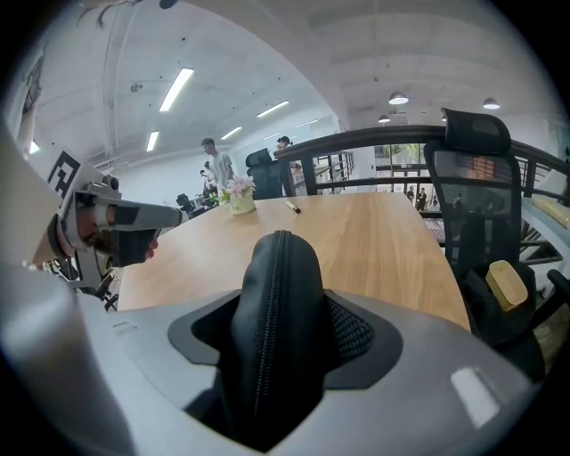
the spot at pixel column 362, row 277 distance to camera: 168 mm
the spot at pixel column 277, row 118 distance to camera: 4101 mm
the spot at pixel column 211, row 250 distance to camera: 350 mm
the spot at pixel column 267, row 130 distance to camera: 4411 mm
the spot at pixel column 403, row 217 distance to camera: 269 mm
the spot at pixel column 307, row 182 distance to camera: 717 mm
